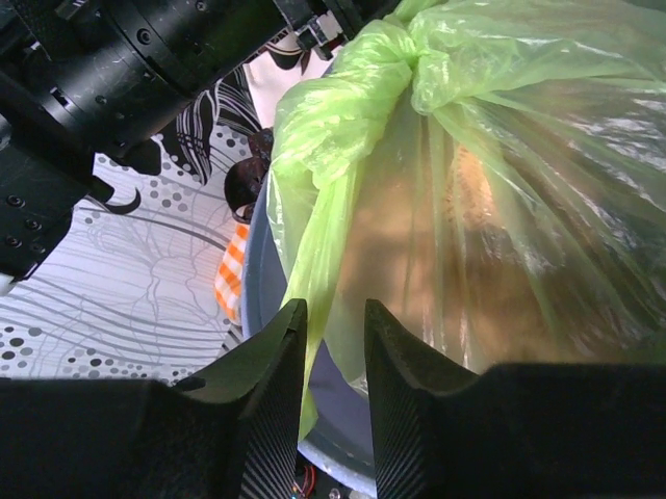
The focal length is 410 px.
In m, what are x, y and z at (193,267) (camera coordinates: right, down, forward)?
(-0.260, 0.023, 0.743)

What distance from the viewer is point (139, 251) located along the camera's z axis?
0.682m

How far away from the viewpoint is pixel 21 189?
0.170 metres

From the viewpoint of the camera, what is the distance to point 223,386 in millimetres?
71

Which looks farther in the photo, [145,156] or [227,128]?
[227,128]

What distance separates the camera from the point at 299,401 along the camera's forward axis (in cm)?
11.8

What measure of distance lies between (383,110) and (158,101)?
10.1cm

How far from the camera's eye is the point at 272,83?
2.146ft

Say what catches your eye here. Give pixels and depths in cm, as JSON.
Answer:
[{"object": "loose green strip", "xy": [317, 261], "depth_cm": 14.8}, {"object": "twisted knot", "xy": [401, 62], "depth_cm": 14.5}]

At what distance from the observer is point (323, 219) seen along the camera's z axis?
148mm

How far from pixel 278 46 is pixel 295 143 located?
0.510 m

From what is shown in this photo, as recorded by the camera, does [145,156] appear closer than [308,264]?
No

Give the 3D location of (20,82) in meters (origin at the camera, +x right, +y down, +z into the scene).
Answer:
(-0.129, -0.071, 0.164)

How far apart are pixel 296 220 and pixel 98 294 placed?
0.628 m

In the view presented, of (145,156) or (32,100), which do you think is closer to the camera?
(32,100)

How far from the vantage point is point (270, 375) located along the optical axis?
7.9cm

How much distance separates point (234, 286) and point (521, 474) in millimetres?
656

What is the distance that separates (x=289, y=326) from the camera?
0.112 m
